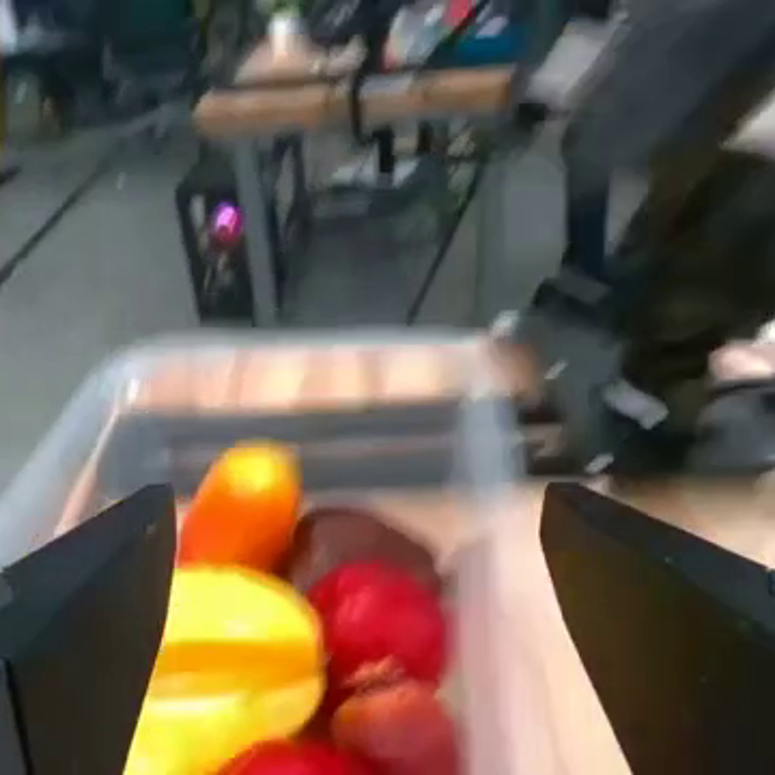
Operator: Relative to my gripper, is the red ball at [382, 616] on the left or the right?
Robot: Right
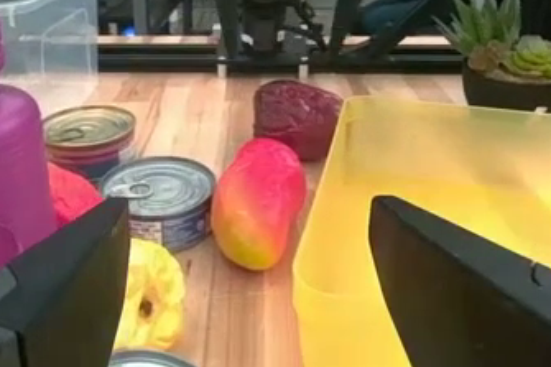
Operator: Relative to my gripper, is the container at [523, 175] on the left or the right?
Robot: Right
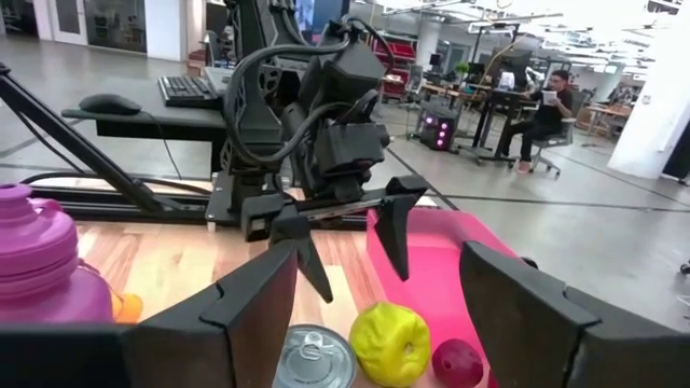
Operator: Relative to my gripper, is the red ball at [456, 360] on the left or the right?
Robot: Right
